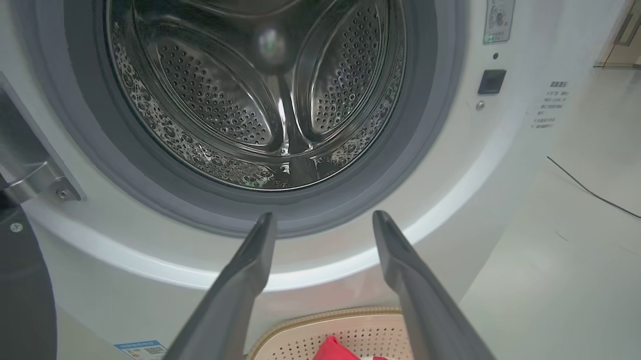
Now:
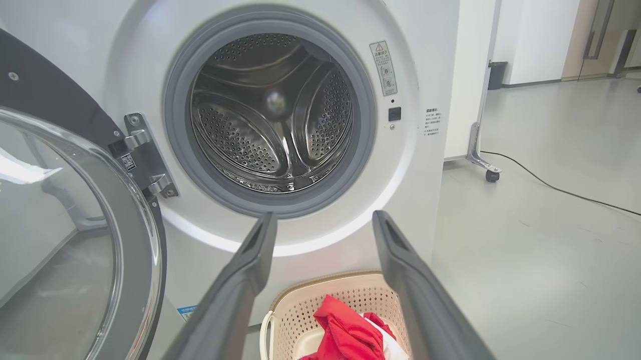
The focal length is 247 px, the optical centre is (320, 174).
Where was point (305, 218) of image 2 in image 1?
[307, 239]
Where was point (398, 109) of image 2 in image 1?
[501, 73]
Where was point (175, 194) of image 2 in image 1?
[75, 196]
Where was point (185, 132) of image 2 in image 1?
[75, 81]
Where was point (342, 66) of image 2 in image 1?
out of view
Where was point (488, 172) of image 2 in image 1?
hidden
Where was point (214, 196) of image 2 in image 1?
[150, 202]
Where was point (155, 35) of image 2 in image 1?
out of view
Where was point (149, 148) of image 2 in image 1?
[1, 112]
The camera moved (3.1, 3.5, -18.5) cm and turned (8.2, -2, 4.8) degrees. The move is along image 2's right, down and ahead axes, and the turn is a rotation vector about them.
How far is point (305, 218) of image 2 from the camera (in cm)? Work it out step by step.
Match in image 1: (307, 239)
Lens distortion: small
Without the rotation = (307, 239) rotated by (-8.2, 2, -4.8) degrees = (322, 279)
Shift in y = 279 - 218 = 61 px
Pixels from centre = 279 - 174 = 105 px
Depth = (focal length × move down - pixels from centre × move ahead) / shift = (247 × 3.5 - 105 × (-18.5)) / 61 = (864.5 - (-1942.5)) / 61 = 2807 / 61 = 46.0 cm
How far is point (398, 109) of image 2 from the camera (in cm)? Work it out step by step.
Match in image 1: (501, 73)
Lens distortion: small
Without the rotation = (501, 73) rotated by (-8.2, 2, -4.8) degrees = (497, 96)
Shift in x = 497 - 398 = 99 px
Pixels from centre = 497 - 320 = 177 px
Depth = (focal length × move right - pixels from centre × move ahead) / shift = (247 × 3.1 - 177 × (-18.5)) / 99 = (765.7 - (-3274.5)) / 99 = 4040.2 / 99 = 40.8 cm
